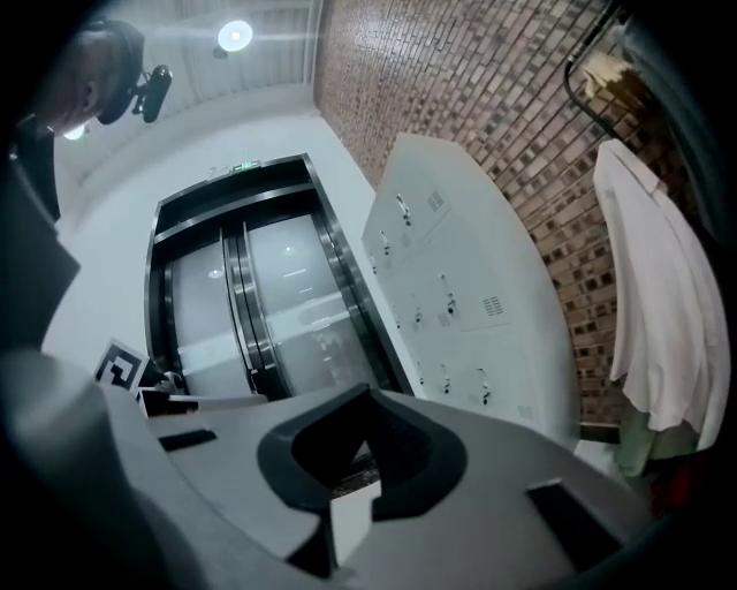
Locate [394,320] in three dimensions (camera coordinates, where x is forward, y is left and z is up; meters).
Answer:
(1.332, -0.198, -0.221)

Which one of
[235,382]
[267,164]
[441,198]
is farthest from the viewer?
[267,164]

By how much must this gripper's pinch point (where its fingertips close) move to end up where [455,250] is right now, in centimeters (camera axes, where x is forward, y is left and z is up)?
(51.0, -33.8, 21.3)

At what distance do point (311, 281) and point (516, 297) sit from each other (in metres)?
1.470

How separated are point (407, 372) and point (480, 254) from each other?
1023 millimetres

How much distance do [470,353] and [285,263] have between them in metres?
1.609

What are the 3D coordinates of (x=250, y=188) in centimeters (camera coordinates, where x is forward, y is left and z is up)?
(168.9, 143.9, 126.6)

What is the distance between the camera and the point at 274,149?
72.00 inches

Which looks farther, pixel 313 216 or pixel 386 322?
pixel 313 216

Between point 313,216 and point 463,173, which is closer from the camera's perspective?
point 463,173

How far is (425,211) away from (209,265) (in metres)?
1.896

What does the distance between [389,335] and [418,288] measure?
517mm

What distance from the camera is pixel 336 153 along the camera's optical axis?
1994mm

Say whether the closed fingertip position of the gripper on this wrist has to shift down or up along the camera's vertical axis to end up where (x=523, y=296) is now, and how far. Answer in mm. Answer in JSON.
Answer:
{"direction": "up", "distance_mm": 38}

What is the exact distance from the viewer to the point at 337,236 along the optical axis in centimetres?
148.8

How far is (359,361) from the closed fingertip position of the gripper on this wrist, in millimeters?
1387

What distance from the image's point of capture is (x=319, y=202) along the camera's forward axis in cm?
162.0

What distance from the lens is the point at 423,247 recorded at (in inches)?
30.91

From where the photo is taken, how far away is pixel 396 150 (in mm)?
694

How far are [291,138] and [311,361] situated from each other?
303.4 cm

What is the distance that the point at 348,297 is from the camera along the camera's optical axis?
154.8 centimetres

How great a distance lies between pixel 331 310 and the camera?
4.877ft

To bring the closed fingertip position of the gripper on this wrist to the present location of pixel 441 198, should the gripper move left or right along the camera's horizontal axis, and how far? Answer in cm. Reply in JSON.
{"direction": "right", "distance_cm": 28.4}

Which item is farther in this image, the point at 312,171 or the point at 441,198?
the point at 312,171

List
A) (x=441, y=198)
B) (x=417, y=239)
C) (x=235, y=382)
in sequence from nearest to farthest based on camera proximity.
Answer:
(x=441, y=198) < (x=417, y=239) < (x=235, y=382)

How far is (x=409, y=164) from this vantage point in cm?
66.5

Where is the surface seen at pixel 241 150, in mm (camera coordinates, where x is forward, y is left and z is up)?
(1719, 1813, 2020)
